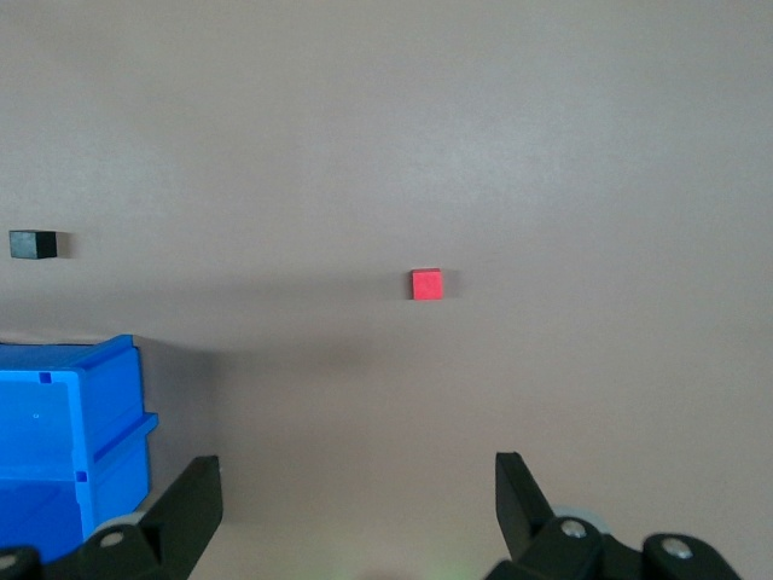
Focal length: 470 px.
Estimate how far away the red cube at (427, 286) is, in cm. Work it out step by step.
Real span ≈ 3.9 cm
Opposite edges: (427, 268), (427, 300)
Apparent span = 300 - 268 = 32 px
Distance = focal length × real span / apparent span = 470 × 3.9 / 32 = 57.3 cm
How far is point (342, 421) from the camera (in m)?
0.653
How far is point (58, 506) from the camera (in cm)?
63.8
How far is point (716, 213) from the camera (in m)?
0.581
